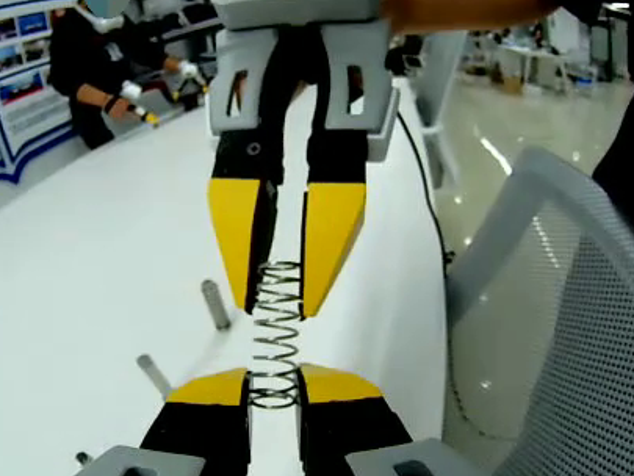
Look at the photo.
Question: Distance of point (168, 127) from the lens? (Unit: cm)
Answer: 111.9 centimetres

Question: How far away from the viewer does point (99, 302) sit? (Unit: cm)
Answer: 34.1 centimetres

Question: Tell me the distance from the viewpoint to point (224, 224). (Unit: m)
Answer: 0.115 metres

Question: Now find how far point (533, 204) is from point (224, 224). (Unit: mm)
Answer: 253 millimetres

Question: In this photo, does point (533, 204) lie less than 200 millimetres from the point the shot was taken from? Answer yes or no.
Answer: no

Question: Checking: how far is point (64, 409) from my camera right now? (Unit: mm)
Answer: 213 millimetres

